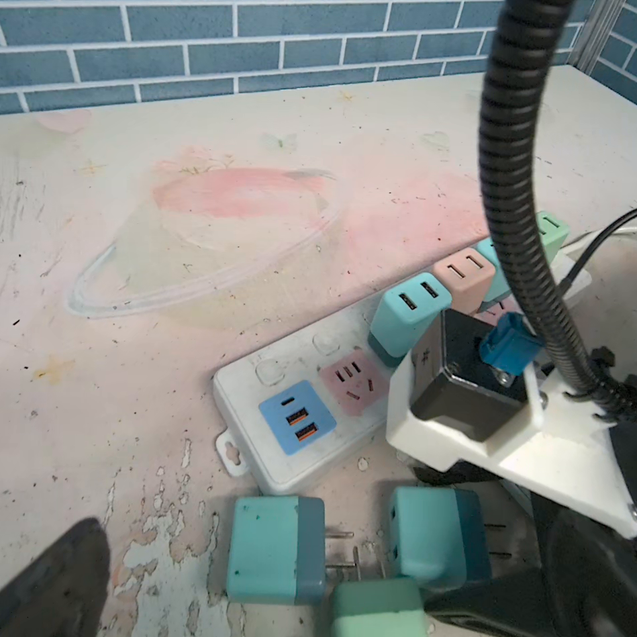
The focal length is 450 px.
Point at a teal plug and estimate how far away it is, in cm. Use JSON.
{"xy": [277, 531], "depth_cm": 22.6}
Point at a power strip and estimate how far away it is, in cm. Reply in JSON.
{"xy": [304, 358], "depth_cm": 29.0}
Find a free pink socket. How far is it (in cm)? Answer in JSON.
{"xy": [353, 377], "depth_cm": 28.5}
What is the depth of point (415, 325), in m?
0.265
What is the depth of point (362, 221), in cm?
43.9
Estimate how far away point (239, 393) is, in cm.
26.9
